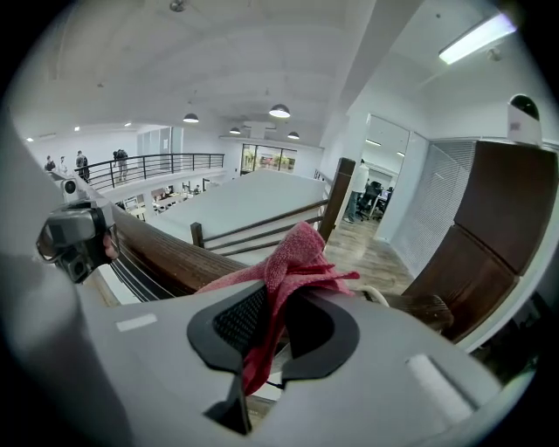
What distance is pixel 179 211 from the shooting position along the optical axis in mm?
2083

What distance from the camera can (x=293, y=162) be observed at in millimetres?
6470

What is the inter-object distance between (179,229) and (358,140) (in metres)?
3.59

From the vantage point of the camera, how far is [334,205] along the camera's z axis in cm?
128.6

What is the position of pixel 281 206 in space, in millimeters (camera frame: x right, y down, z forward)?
(32, -143, 1520)

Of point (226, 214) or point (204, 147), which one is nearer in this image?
point (226, 214)

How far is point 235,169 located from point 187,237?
6014 mm

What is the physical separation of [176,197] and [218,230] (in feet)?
18.63

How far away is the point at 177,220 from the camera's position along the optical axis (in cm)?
218.1

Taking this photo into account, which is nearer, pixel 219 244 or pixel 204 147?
pixel 219 244

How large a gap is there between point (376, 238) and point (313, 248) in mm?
3072

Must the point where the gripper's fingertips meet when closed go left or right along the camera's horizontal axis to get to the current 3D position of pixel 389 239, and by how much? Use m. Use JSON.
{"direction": "right", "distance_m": 2.341}

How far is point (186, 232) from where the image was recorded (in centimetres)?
220.4

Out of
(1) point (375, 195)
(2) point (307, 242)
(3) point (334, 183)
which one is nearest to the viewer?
(2) point (307, 242)

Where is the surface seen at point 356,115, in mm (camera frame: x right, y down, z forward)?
(1240, -1644, 1598)

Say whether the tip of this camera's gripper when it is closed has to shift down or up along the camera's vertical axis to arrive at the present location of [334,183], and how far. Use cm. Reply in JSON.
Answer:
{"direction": "up", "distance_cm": 39.9}

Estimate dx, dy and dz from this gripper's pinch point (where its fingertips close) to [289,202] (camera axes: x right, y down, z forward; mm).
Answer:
(127, -242, 1374)

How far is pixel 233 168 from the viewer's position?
23.806ft

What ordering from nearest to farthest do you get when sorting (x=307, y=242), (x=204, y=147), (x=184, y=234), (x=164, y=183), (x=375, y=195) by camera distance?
1. (x=307, y=242)
2. (x=184, y=234)
3. (x=375, y=195)
4. (x=164, y=183)
5. (x=204, y=147)

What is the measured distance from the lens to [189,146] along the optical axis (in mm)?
4726

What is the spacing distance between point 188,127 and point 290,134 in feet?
13.94

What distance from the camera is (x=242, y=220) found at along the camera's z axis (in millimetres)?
1732

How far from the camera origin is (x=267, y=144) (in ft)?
19.93

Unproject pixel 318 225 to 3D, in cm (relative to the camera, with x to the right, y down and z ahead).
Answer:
(45.5, 8.0, 148.3)

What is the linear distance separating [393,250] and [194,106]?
7.24m

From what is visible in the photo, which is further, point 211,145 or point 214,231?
point 211,145

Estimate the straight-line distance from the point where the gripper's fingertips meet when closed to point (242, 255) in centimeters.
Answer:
198.8
